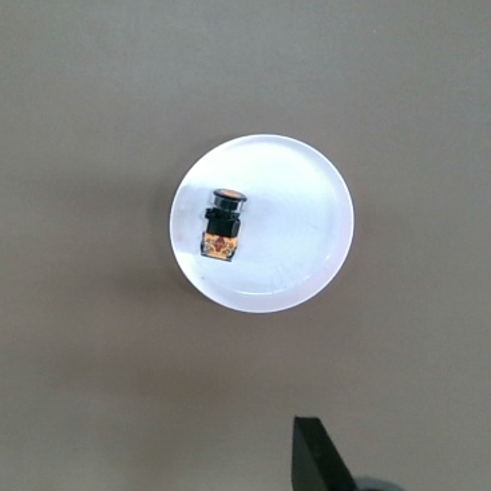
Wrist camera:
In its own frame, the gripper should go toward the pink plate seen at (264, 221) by 10.2 centimeters right and 3.6 centimeters up.
